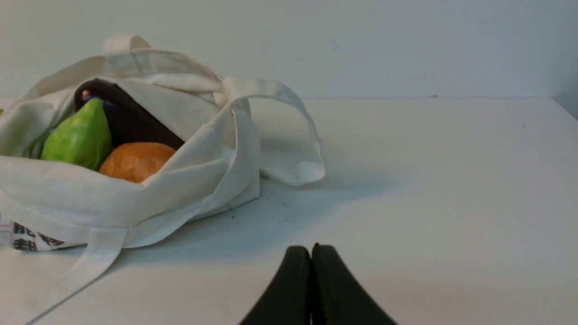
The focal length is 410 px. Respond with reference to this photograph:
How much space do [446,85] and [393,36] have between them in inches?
3.86

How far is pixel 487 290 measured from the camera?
0.095 m

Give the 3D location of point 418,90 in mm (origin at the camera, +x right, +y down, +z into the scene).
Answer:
(165, -98, 523)

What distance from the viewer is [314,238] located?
0.324m

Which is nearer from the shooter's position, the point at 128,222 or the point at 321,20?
the point at 128,222

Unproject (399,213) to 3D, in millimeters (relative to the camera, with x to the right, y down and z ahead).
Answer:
(94, 40, 350)

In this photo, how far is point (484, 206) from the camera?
35.9 centimetres

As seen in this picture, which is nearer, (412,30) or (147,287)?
(147,287)

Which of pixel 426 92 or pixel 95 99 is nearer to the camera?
pixel 95 99

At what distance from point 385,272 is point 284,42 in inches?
11.95

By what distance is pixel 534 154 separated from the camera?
429 mm

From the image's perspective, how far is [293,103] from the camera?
1.079 ft

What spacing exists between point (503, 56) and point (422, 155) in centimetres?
18.6

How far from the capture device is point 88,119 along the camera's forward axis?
29.8cm

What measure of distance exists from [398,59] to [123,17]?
1.073ft

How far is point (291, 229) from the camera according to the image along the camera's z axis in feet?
1.096

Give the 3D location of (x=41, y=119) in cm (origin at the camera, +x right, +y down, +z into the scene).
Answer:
(-19.3, -3.7, 32.0)

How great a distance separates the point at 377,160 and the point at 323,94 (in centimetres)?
14.6

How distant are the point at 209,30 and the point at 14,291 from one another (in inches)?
12.98

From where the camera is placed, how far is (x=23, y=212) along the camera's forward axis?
0.884 feet

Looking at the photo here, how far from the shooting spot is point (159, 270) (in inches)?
11.65
